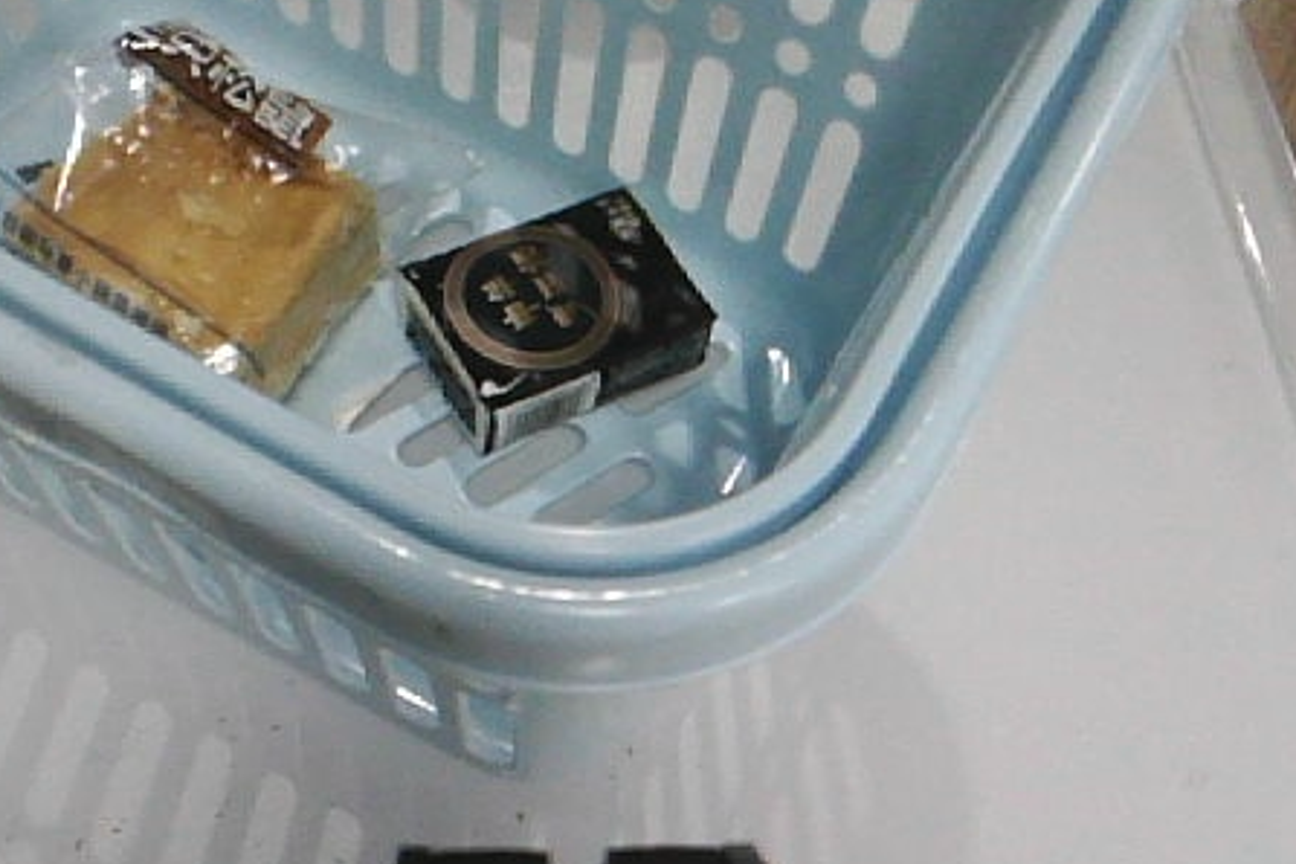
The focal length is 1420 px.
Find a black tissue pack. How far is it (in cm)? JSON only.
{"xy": [558, 317], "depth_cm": 39.7}
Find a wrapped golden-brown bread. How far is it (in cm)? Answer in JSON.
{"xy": [201, 216], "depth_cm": 37.6}
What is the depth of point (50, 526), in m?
0.39
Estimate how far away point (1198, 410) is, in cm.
43.1
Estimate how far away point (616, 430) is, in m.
0.41
